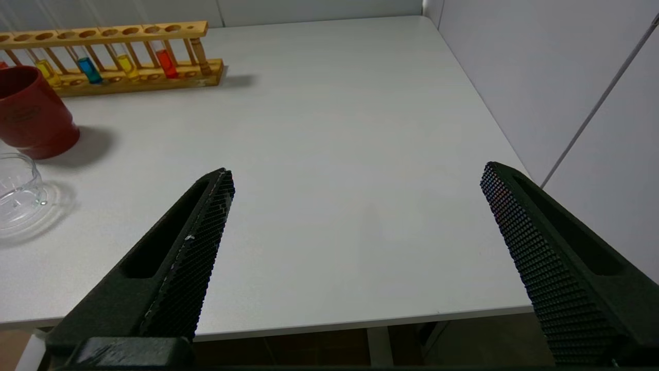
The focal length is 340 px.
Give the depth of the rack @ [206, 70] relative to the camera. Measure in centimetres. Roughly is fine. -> About 59 centimetres from the camera.
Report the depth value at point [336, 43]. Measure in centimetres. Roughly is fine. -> I'd estimate 69 centimetres.
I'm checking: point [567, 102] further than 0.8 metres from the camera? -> nope
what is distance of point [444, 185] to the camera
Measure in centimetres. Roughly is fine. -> Point [444, 185] sits about 41 centimetres away.
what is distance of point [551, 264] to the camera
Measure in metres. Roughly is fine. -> 0.09 metres.
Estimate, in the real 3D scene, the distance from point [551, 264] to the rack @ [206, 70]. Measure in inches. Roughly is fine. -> Around 24 inches, point to point.
